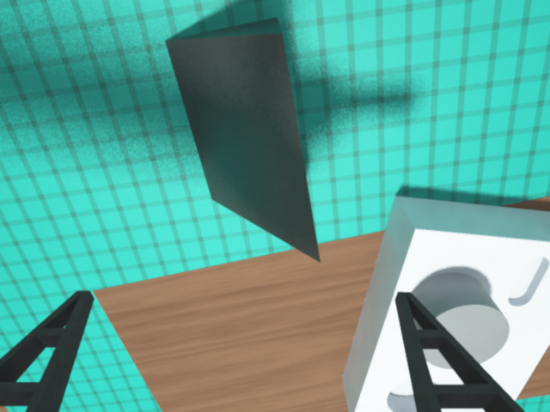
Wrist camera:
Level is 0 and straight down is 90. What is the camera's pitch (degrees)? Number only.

62

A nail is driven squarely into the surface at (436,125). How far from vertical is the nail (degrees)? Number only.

0

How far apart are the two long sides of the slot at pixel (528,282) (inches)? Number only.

0.6

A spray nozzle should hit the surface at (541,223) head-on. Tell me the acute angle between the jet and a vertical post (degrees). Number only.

90

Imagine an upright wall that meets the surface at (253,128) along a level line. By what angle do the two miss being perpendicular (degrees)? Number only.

55

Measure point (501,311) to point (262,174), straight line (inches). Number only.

7.1

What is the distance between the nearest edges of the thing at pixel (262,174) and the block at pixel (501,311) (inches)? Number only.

2.3

